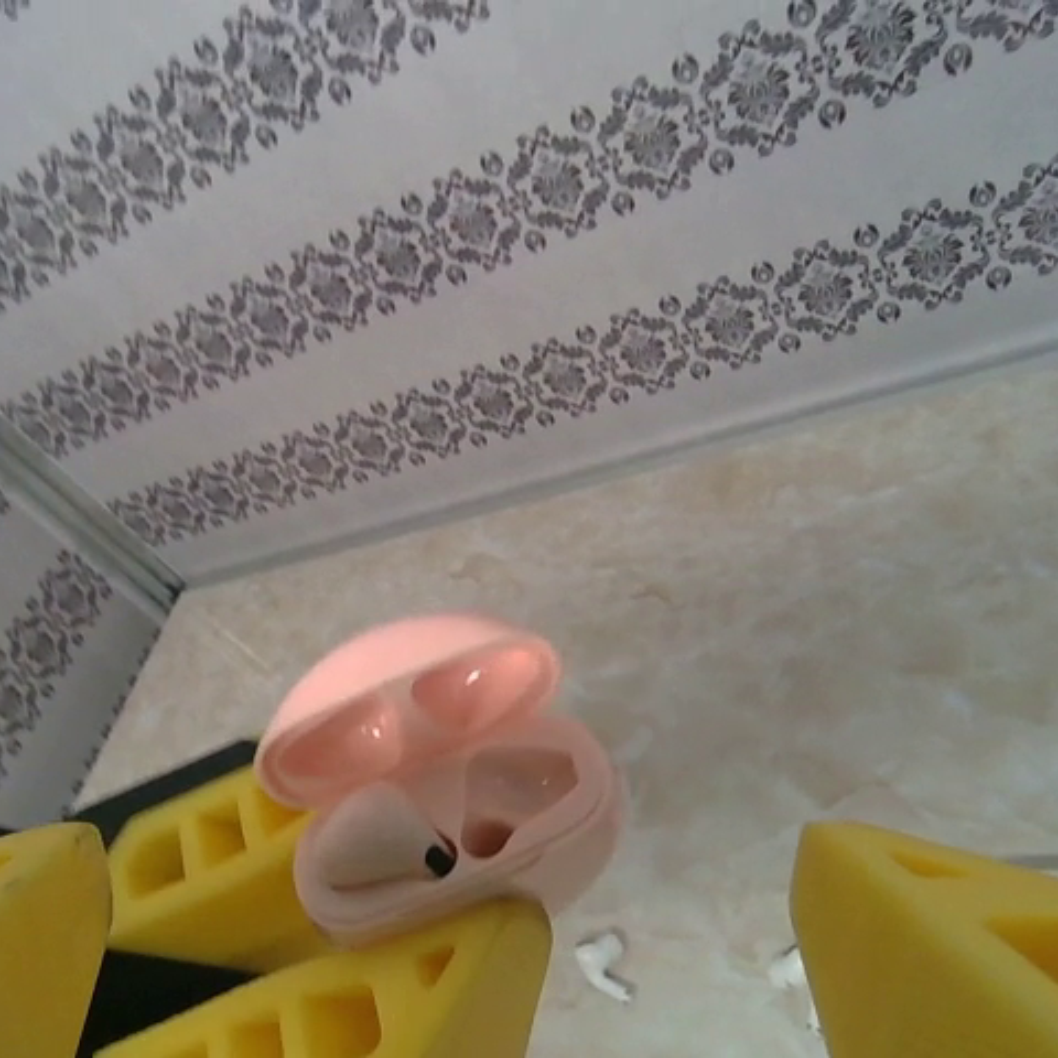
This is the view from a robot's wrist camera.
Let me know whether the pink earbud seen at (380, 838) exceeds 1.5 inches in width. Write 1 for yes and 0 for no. 0
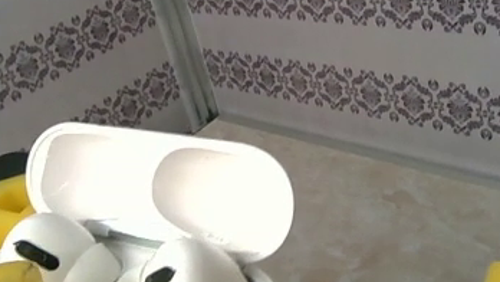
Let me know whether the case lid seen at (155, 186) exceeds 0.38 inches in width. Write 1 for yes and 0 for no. 1
